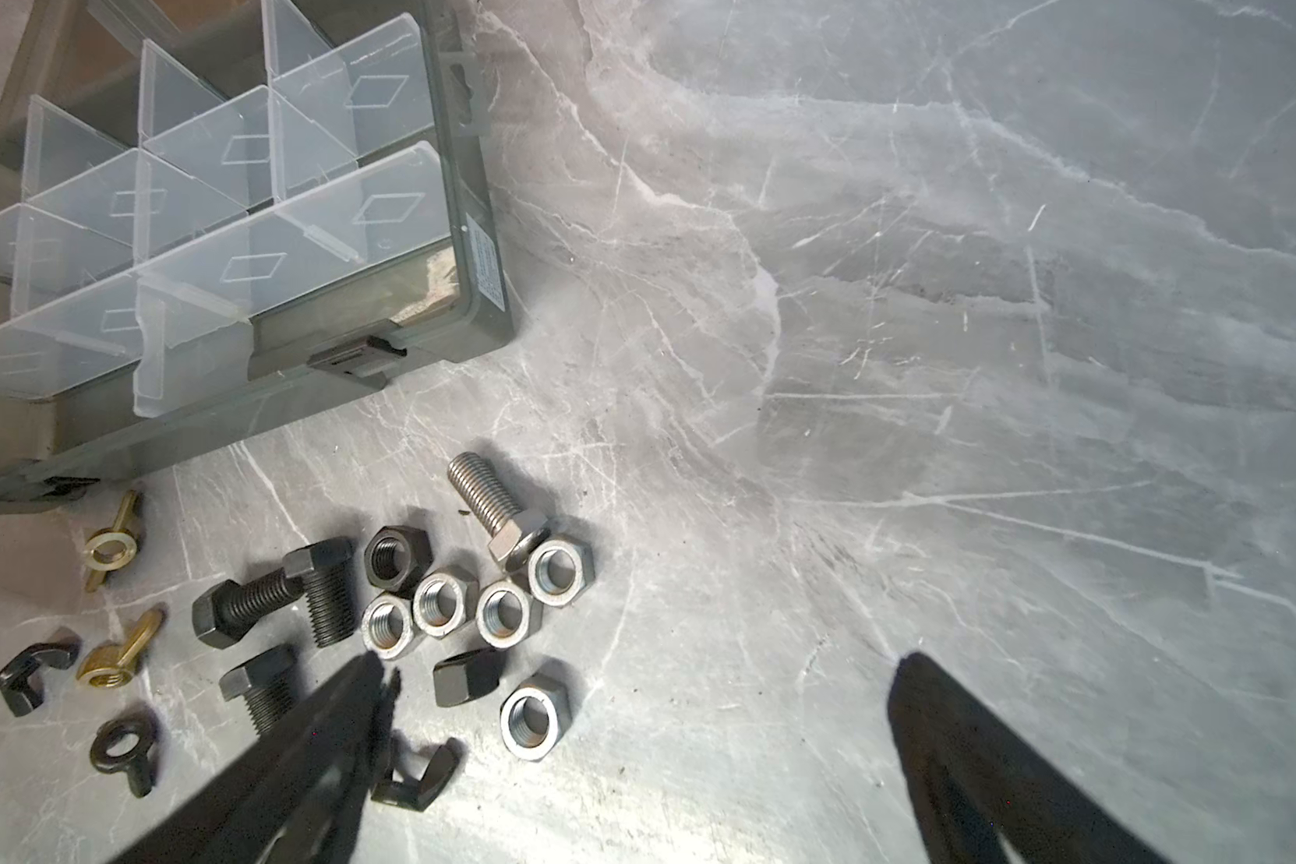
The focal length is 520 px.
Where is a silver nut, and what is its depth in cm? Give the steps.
Location: (444, 602)
Edges: (415, 619), (476, 581)
Apparent size = √((476 − 415)² + (619 − 581)²) = 72 px
Actual size ≈ 2.9 cm
Depth = focal length × actual size ÷ apparent size = 520 × 2.9 ÷ 72 = 20.9 cm
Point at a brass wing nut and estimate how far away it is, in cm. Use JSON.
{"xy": [111, 664], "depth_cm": 24.9}
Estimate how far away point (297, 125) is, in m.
0.24
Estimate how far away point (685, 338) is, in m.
0.23
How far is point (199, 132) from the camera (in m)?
0.24
